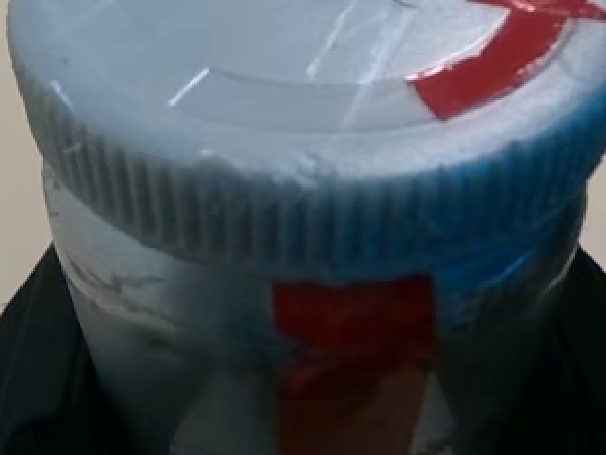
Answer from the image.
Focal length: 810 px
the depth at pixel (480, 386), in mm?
about 85mm
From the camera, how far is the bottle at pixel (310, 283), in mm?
about 66mm
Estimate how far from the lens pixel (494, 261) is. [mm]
about 70mm
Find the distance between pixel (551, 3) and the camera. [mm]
about 73mm
